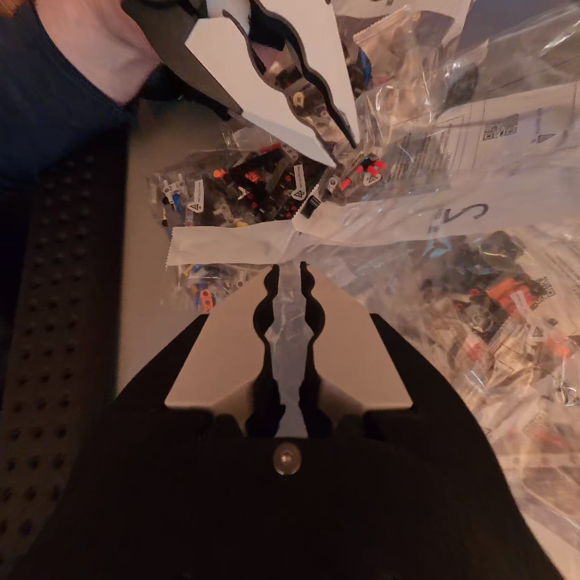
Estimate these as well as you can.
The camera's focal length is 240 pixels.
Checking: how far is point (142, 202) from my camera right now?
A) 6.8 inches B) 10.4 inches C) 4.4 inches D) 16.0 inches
B

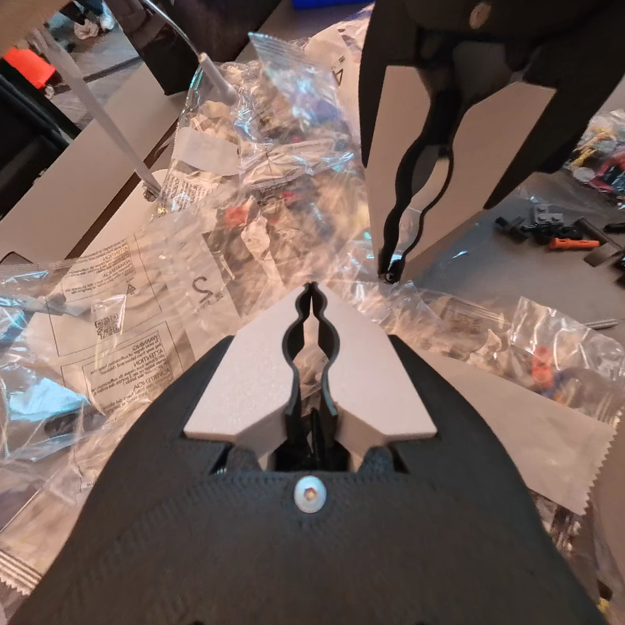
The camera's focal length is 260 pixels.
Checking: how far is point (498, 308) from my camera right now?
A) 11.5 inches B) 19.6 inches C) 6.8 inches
C

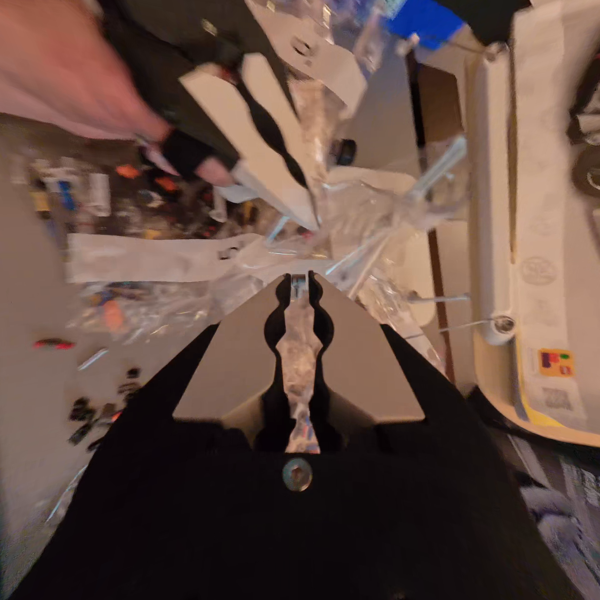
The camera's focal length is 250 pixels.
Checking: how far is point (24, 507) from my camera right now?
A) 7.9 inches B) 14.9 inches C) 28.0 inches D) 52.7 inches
A

